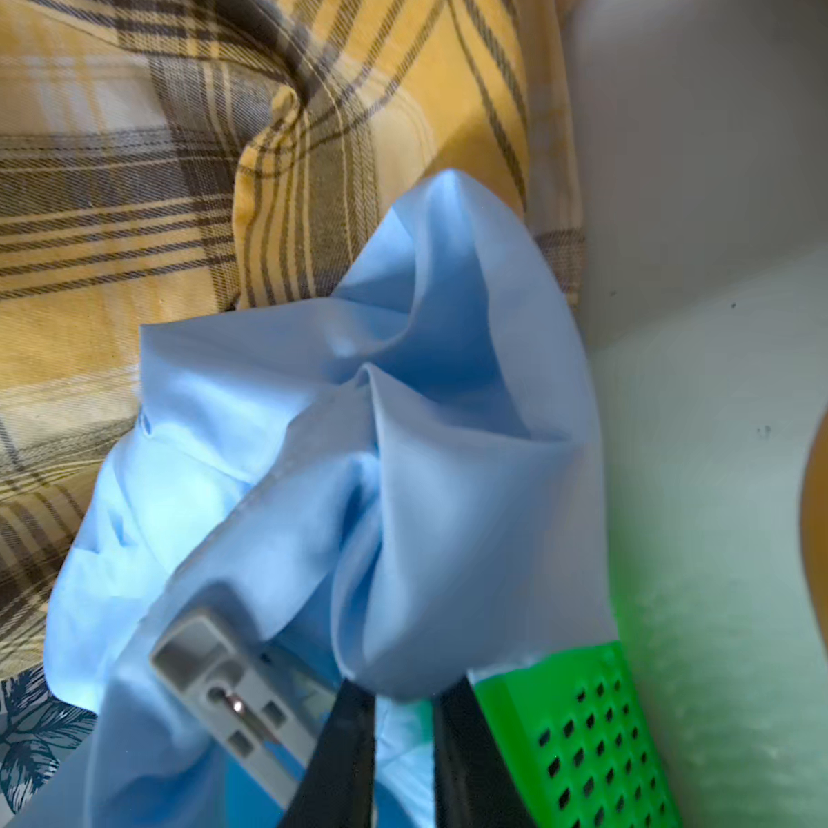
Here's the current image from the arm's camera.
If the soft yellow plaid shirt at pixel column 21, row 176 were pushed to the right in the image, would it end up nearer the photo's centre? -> yes
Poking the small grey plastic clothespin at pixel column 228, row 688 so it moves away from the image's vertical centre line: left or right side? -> right
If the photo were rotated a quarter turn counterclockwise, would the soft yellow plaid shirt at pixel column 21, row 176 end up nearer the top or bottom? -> bottom
